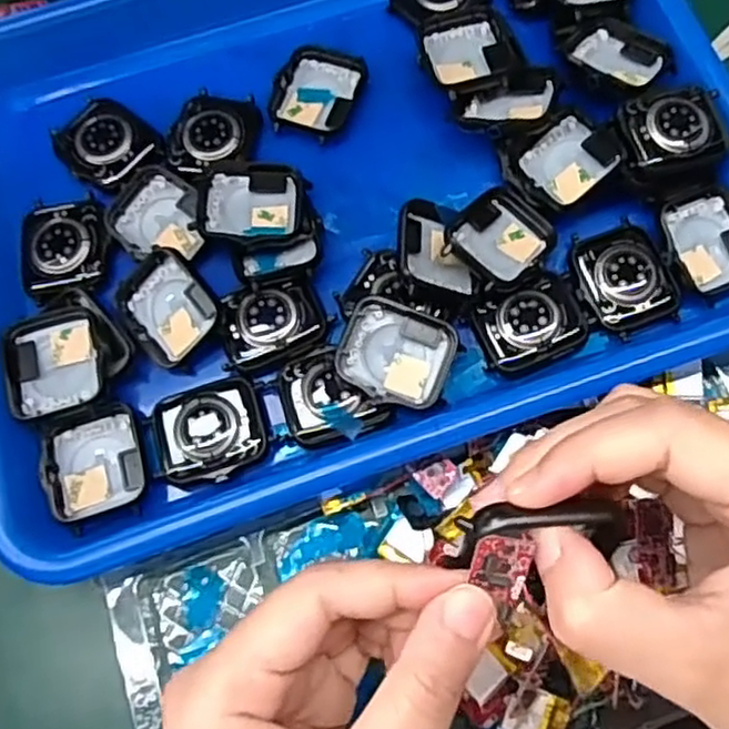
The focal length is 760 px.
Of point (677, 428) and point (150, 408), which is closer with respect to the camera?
point (677, 428)

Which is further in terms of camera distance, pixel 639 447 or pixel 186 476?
pixel 186 476

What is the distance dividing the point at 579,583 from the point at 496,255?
6.07 inches

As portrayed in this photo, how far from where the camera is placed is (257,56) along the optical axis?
1.160 ft

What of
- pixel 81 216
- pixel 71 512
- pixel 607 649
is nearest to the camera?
pixel 607 649

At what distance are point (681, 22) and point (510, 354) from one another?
6.59 inches

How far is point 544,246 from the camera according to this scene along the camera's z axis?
310 millimetres

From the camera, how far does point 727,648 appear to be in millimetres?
178

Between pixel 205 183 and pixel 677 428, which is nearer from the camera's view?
pixel 677 428

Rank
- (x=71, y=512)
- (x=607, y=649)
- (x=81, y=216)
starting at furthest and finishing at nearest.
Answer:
1. (x=81, y=216)
2. (x=71, y=512)
3. (x=607, y=649)

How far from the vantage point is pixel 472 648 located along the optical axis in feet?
0.634

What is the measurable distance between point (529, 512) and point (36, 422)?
0.201 m

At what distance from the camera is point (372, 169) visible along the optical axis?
330 millimetres

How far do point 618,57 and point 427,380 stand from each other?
0.171m

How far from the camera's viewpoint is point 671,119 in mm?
294

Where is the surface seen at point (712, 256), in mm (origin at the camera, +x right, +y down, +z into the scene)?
(144, -45, 305)

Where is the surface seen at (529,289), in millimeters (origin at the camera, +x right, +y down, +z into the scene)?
(66, -31, 300)

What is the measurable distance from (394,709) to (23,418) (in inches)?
7.40

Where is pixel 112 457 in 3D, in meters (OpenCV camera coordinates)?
(-0.097, 0.036, 0.303)

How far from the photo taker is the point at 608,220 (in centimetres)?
31.1

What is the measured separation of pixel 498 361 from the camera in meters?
0.298

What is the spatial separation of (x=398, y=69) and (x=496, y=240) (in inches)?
3.83

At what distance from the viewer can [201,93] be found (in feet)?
1.135
